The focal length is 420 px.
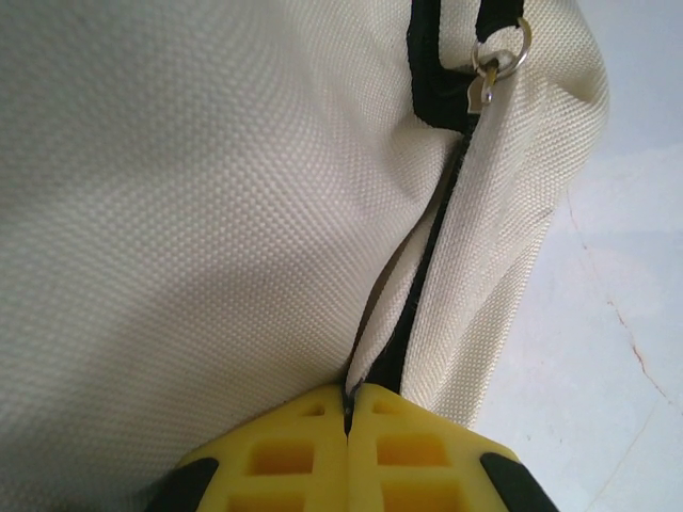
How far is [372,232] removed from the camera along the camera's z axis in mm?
83

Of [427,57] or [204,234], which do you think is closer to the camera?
[204,234]

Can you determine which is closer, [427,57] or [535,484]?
[535,484]

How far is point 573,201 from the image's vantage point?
0.457ft

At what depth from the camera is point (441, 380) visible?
3.92 inches

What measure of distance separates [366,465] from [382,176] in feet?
0.172

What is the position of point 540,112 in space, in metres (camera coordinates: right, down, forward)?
(0.042, -0.030, 0.088)

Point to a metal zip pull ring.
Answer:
(502, 51)

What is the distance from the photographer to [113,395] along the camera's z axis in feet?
0.202

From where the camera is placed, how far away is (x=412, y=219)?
0.091 m

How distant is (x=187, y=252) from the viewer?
63 millimetres

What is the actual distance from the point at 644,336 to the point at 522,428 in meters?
0.071

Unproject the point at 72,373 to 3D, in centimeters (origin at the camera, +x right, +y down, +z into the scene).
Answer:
(-3.7, 1.6, 5.7)

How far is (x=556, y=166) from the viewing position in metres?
0.094

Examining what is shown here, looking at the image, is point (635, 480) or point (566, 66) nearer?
point (566, 66)

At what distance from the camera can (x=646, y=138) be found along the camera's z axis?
0.157m

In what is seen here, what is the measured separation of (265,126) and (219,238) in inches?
0.73

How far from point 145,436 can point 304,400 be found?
30 millimetres
